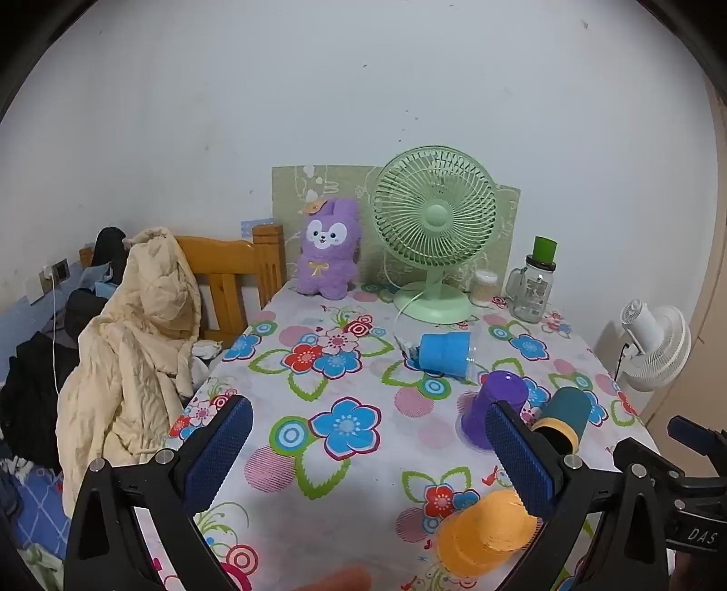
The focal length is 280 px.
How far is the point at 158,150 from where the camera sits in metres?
0.536

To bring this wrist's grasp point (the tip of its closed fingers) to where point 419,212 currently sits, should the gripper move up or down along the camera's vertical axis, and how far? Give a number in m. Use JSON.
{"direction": "up", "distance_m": 0.197}

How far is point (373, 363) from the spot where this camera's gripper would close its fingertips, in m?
0.297

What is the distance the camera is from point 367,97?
0.488m

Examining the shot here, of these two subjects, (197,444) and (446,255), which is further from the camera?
(446,255)

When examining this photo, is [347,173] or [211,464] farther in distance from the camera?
[347,173]

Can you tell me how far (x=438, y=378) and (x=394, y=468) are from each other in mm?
170

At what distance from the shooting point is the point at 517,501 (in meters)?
0.150

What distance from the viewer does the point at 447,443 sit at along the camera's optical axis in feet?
0.966

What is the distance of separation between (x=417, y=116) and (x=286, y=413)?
2.085 ft

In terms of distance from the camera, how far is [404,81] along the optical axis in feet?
1.507

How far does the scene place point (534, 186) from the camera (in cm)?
54.1

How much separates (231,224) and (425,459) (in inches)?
27.55

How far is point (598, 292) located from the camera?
641 millimetres

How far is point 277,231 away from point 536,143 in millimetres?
674

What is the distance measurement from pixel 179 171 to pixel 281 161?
0.322 meters

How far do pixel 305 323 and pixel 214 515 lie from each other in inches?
14.82

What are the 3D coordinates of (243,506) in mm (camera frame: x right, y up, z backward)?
(-121, -186, -209)

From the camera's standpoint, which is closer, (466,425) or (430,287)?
(466,425)

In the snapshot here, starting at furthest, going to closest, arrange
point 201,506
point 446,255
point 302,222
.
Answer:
point 302,222, point 446,255, point 201,506

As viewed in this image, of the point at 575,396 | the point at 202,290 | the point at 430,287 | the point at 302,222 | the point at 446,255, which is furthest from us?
the point at 202,290

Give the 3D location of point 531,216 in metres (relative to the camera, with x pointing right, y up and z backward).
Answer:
(0.417, 0.253, -0.579)

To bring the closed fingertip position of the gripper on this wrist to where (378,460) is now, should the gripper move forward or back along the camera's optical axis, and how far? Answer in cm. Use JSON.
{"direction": "forward", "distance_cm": 14.5}

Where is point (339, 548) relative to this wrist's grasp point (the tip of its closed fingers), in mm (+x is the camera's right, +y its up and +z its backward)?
(-23, -170, -53)

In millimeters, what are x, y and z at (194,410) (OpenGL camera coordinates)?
(-229, -125, -307)

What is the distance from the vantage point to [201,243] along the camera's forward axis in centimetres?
64.1

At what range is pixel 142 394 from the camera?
331 mm
